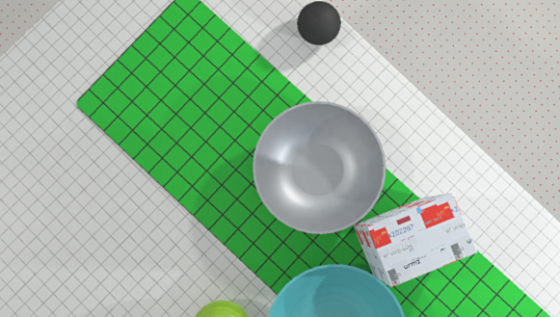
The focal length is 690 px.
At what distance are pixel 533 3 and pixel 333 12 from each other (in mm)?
941

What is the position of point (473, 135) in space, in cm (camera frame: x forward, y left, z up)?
(159.7, -44.7, 5.3)

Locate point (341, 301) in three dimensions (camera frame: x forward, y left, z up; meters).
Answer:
(0.877, -0.078, -0.179)

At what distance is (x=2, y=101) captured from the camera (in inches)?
35.88

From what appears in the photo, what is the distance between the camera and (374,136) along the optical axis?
84.9cm

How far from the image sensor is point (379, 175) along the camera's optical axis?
85.2 centimetres

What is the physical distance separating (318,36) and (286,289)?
31.4 centimetres

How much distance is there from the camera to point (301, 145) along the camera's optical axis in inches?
35.23

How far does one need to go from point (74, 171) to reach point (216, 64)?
231mm

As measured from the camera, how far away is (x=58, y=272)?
0.89 metres

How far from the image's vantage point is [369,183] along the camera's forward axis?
0.87m

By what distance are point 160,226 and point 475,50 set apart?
1.00 m

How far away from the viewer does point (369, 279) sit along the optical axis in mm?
839

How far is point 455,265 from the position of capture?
88.4cm

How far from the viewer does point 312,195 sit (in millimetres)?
890

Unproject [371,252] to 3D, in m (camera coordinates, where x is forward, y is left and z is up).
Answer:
(0.794, -0.104, -0.107)
